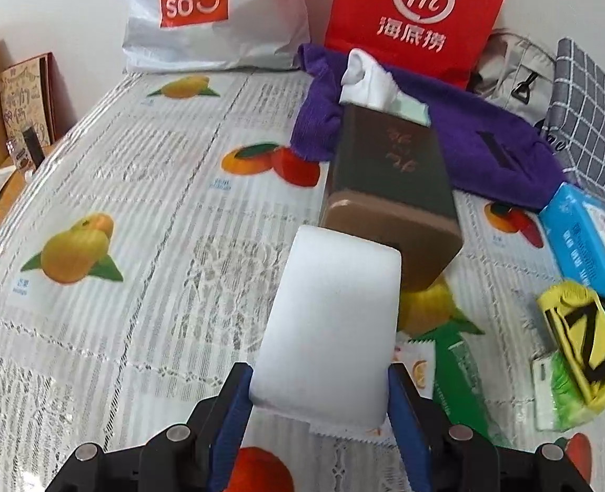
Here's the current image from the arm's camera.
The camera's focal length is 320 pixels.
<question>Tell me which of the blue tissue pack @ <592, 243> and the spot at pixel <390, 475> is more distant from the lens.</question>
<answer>the blue tissue pack @ <592, 243></answer>
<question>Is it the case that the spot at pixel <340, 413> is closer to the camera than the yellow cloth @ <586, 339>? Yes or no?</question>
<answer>yes</answer>
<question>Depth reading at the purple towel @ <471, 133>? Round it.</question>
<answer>15 inches</answer>
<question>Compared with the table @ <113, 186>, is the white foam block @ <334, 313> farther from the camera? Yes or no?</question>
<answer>no</answer>
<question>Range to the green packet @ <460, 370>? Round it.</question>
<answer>7 inches</answer>
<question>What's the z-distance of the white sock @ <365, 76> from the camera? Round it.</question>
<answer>12 inches</answer>
